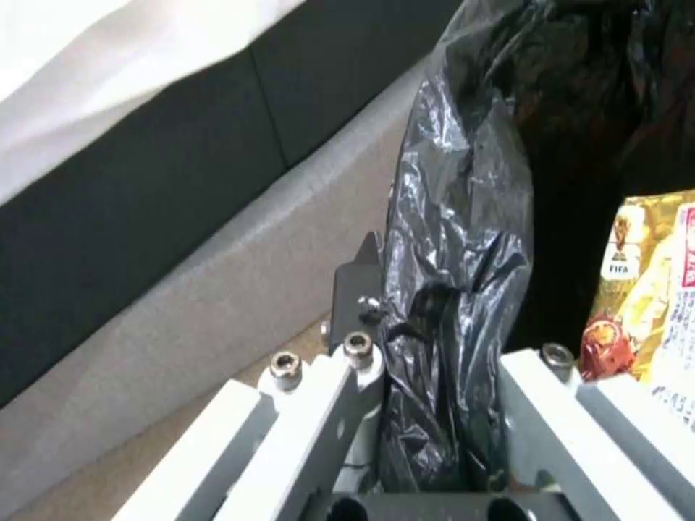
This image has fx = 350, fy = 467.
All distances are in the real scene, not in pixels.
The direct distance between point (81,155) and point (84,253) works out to 6.7 cm.
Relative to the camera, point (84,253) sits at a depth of 29.9 cm.
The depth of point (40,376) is 32.2 cm.
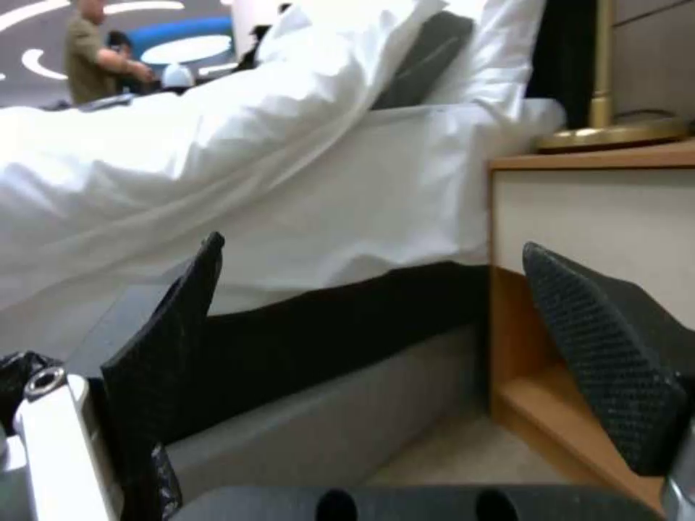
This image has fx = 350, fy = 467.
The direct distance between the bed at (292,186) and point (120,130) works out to 20.2 cm.
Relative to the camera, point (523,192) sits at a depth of 55.8 cm.
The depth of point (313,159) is 47.6 cm.
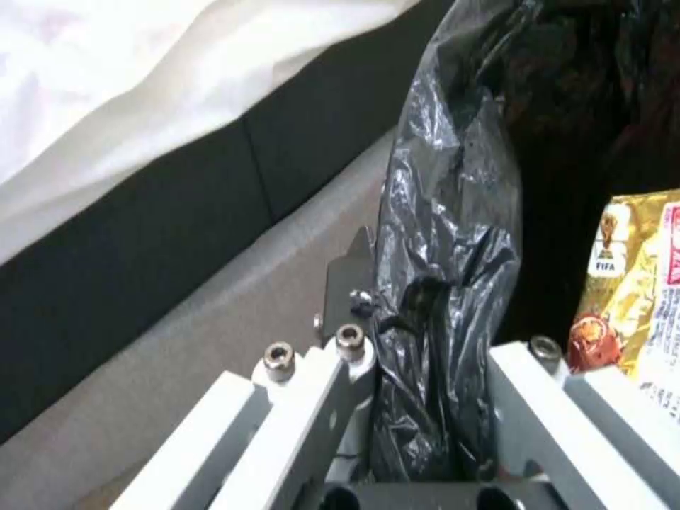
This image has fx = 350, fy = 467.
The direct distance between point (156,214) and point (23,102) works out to 12.3 cm.
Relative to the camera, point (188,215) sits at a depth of 32.8 cm.
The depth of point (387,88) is 41.7 cm.
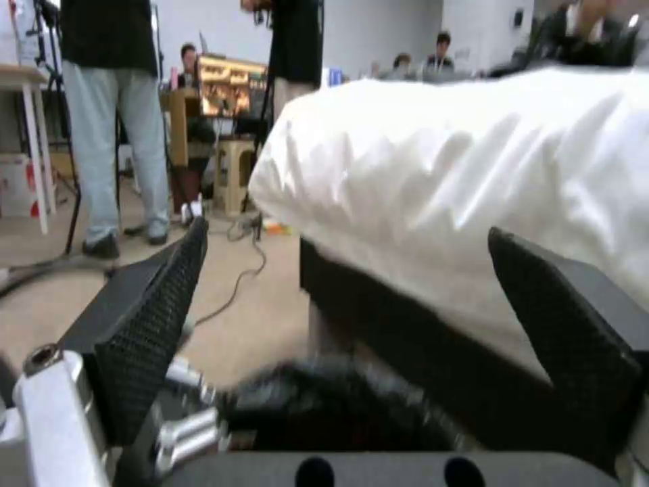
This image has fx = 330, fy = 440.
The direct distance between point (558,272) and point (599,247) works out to 21.6 cm.
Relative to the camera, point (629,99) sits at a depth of 24.3 cm.
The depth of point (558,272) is 8.8 cm.
